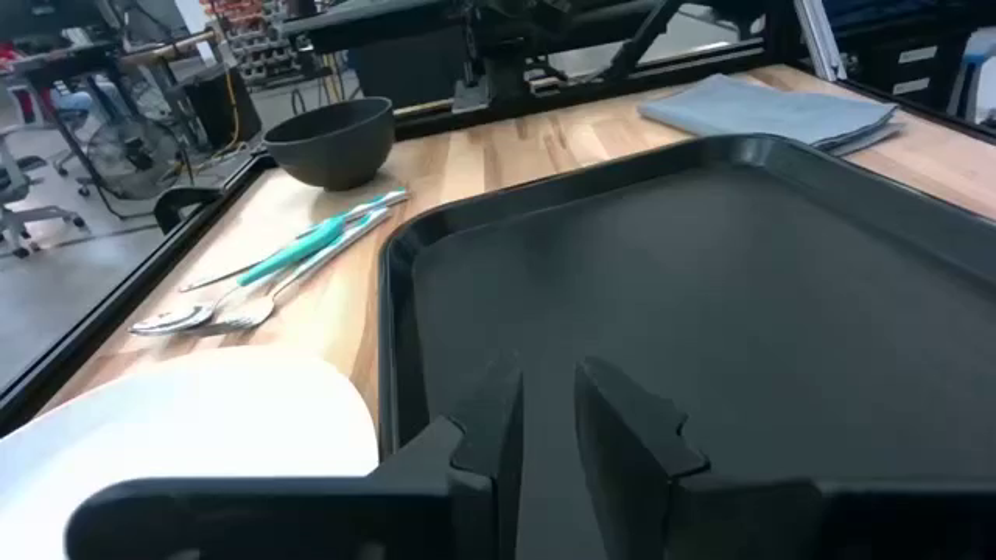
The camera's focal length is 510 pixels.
(1) Splitting the image down the middle and listing items per half, on which half's list, left or right, does the black bowl at <330, 145> not appear?
[A] left [B] right
Solution: [B]
(2) Which side of the image has the white plate at <246, 411> in it, right or left?
[A] right [B] left
Solution: [B]
